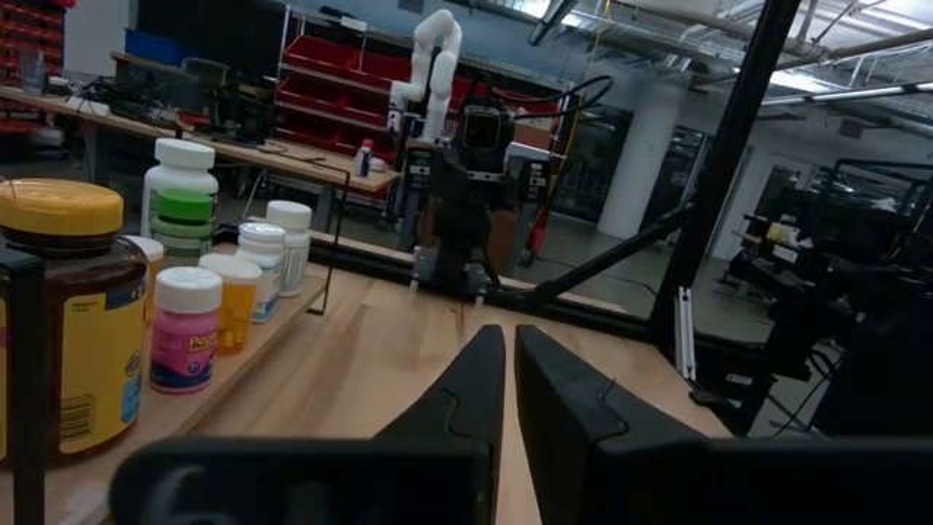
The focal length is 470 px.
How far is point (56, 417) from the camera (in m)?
0.229
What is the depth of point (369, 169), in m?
2.104
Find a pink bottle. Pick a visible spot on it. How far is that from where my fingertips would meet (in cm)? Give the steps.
Where the fingertips would meet: at (513, 349), depth: about 11.0 cm
Pink bottle: at (190, 286), depth: about 29.4 cm
Ahead = object depth - fingertip depth = 29.4 - 11.0 = 18.4 cm
Right of the fingertips: about -18.6 cm
Down from the fingertips: about -0.7 cm
Straight-line distance = sqrt(ahead^2 + right^2 + down^2) = sqrt(18.4^2 + (-18.6)^2 + (-0.7)^2) = 26.2 cm
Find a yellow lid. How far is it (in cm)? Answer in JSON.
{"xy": [50, 206], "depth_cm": 20.9}
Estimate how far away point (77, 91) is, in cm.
212.5
